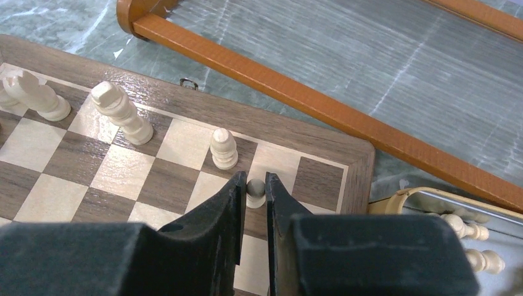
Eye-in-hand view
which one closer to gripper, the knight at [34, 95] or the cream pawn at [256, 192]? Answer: The cream pawn
